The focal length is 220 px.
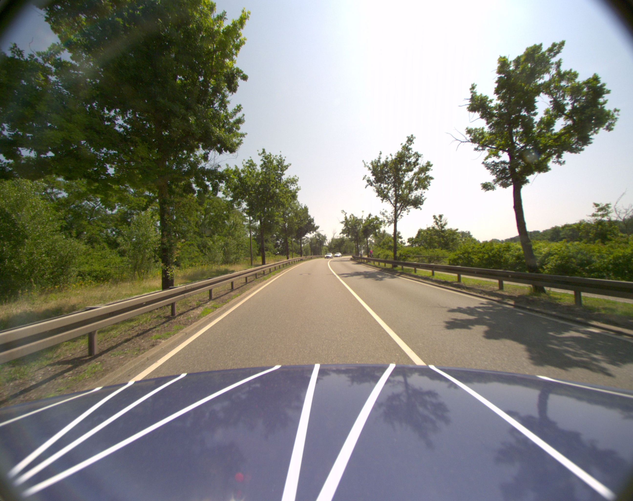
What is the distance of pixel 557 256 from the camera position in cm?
901

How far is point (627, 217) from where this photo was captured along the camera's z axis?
1171 cm

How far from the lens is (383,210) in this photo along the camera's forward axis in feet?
60.3

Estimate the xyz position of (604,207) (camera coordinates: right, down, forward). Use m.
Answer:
(15.35, -2.44, 11.91)

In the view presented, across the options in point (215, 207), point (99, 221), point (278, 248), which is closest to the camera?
point (99, 221)

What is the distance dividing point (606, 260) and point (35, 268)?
21674 millimetres

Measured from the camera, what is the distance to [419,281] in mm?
10935

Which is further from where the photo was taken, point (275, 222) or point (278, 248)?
point (278, 248)

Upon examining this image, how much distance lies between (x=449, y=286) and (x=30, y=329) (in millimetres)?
12714

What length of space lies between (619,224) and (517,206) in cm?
1172

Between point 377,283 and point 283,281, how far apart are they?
17.3 feet

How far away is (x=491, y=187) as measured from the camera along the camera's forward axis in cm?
690

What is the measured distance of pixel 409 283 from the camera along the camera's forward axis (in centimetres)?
1093

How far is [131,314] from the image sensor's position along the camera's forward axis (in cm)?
372

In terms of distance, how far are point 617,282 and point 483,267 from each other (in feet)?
18.4

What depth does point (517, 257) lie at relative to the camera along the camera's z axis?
10698 millimetres

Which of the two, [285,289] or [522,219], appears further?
[285,289]

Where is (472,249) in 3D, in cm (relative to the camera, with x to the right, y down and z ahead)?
(974, -19, 1395)

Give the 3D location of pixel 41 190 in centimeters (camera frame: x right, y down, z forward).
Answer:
(-1213, -271, 975)

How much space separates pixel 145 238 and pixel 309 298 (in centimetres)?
1279

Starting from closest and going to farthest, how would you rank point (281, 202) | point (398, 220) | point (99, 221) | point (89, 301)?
point (89, 301)
point (281, 202)
point (398, 220)
point (99, 221)

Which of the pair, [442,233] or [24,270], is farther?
[442,233]

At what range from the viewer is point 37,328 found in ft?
17.9
